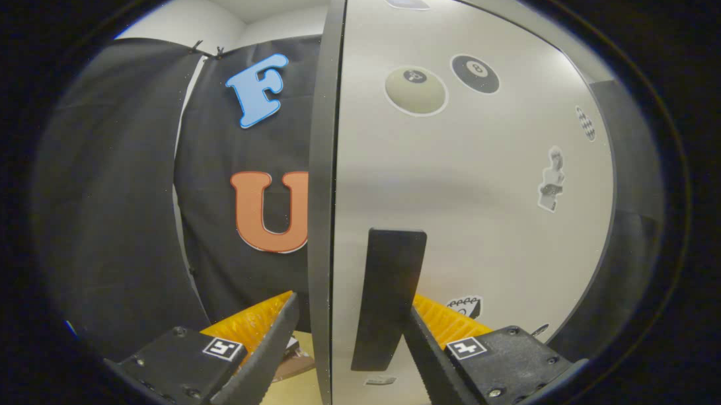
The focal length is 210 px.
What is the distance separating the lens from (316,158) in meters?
0.14

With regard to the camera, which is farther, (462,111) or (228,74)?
(228,74)

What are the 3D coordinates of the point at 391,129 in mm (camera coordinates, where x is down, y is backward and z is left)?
(-60, -143, -23)

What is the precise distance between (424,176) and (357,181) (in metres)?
0.05

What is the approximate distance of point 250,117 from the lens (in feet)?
2.12

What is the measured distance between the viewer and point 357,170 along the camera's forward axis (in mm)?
147

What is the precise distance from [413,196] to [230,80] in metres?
0.97

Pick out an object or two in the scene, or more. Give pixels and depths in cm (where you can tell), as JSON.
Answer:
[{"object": "dark vertical handle", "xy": [390, 298]}, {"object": "shoe cabinet door", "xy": [468, 189], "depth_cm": 14.4}]

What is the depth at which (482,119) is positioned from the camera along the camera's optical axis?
0.14 metres

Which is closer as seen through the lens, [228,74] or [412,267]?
[412,267]

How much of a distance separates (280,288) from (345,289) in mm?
650

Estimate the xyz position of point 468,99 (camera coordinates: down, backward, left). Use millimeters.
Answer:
(-96, -135, -89)

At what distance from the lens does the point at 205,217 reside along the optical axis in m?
0.65

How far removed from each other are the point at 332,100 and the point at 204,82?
1.01 metres

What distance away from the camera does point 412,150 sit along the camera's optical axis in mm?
144

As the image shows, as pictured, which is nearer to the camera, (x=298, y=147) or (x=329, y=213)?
(x=329, y=213)

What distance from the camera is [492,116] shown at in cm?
13.6

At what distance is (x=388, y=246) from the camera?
125mm
